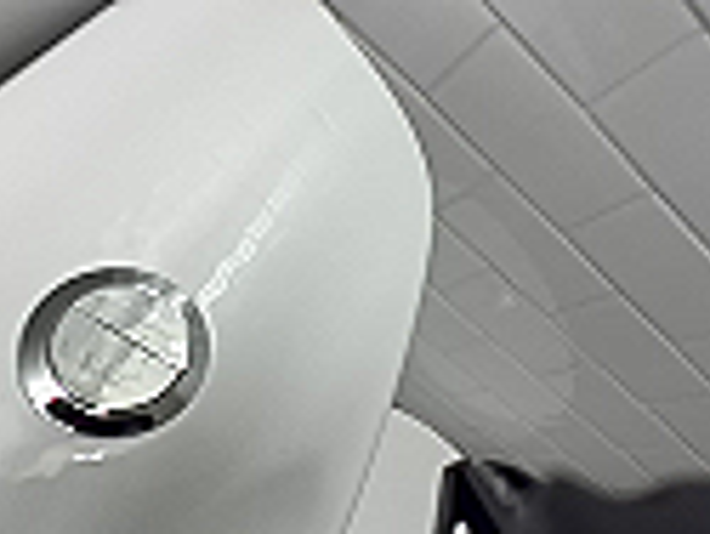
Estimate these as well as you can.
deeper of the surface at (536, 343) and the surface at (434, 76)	the surface at (536, 343)
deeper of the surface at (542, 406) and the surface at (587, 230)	the surface at (542, 406)
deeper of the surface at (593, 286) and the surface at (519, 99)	the surface at (593, 286)
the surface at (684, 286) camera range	39.0 centimeters
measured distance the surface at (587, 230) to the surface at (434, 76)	17.1 centimeters
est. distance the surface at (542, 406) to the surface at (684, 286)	25.2 centimeters
